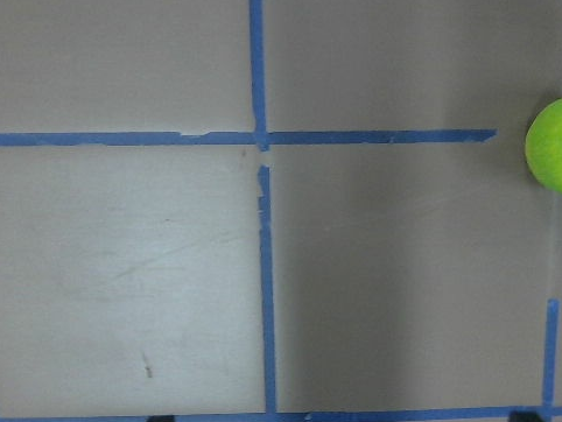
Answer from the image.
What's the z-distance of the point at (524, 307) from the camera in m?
0.444 meters.

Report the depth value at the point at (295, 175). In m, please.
0.430 meters.

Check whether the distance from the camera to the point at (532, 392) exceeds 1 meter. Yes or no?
No.

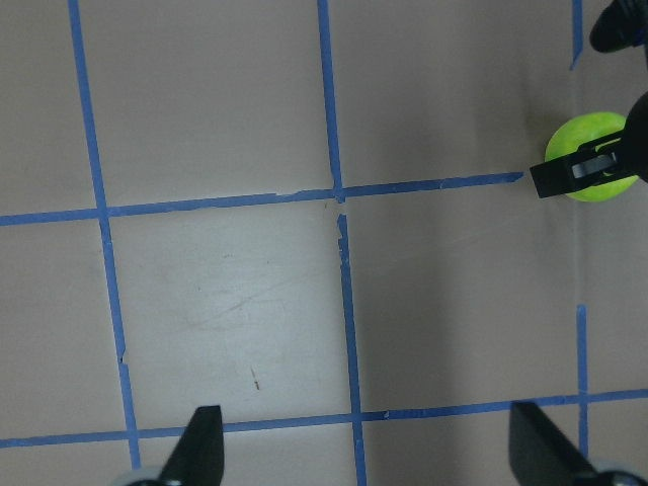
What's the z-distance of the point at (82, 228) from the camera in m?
0.473 meters.

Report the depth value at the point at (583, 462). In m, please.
0.111 meters.

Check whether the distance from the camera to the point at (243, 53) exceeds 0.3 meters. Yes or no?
Yes.

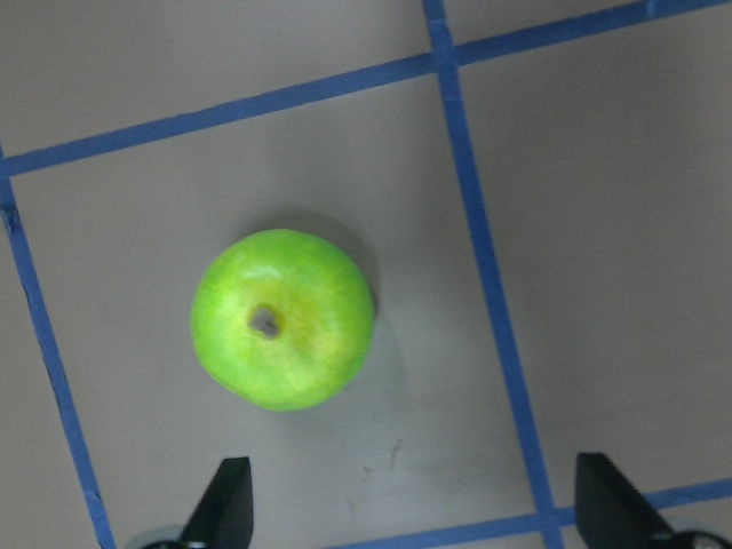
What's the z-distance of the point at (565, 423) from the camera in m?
0.272 meters.

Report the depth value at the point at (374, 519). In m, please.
0.284 meters.

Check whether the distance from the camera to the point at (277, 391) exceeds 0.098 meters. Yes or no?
Yes.

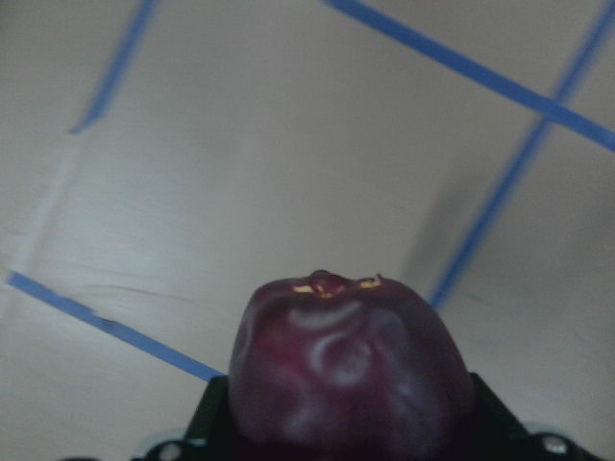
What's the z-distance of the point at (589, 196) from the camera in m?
0.260 meters.

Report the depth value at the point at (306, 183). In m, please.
0.264 meters.

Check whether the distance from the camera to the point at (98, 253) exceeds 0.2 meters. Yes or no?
Yes.

